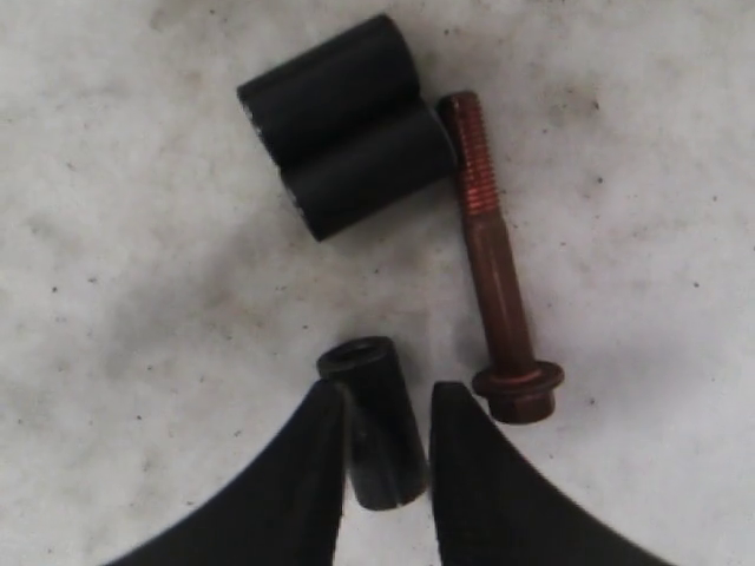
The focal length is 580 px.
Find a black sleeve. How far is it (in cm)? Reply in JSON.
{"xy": [375, 430], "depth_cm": 12.0}
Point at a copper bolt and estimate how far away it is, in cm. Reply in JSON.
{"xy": [496, 271], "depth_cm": 12.7}
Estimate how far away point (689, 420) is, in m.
0.149
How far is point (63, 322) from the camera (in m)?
0.127
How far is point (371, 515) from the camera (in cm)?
14.2
